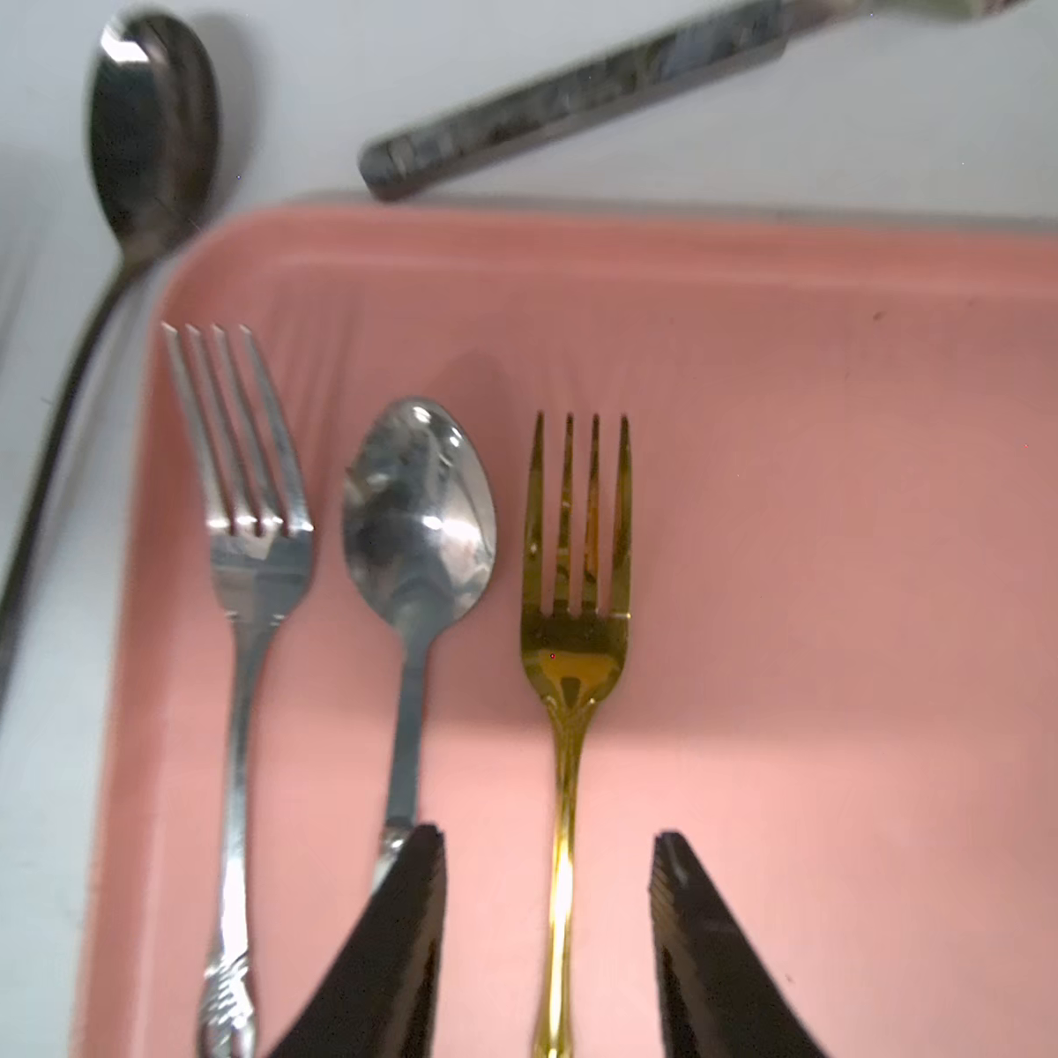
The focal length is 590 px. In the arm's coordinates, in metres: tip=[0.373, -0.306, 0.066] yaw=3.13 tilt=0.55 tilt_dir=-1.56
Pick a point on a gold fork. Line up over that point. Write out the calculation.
Gold fork: at (571, 644)
Going straight down, the gripper lands at: (555, 754)
Offset right in the picture ≈ 0.005 m
Offset up in the picture ≈ 0.025 m
Picture right, in the arm's axes = (cos(yaw), sin(yaw)) = (cos(3.13), sin(3.13)) = (-1.000, 0.012)
Picture up, in the arm's axes = (-sin(yaw), cos(yaw)) = (-0.012, -1.000)
Move = offset right * picture right + offset up * picture up = 0.005 * (-1.000, 0.012) + 0.025 * (-0.012, -1.000) = (-0.005, -0.025) m
Target = tip + move = (0.373, -0.306) + (-0.005, -0.025) = (0.368, -0.331) m
Distance to move = sqrt((-0.005)^2 + (-0.025)^2) = 0.025 m
Lined up to begin with (within 0.02 m)? 0.025 >= 0.02, so no
